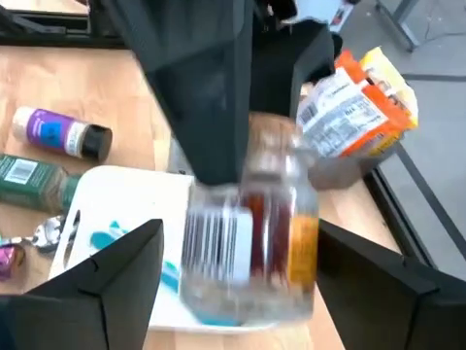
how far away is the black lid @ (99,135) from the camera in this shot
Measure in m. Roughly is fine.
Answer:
Close to 0.38 meters.
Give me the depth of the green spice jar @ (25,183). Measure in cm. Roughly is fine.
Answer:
Its depth is about 33 centimeters.
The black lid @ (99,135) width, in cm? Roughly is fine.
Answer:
Roughly 3 centimeters.
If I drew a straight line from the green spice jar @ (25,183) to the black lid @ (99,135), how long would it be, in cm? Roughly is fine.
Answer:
That's roughly 10 centimeters.
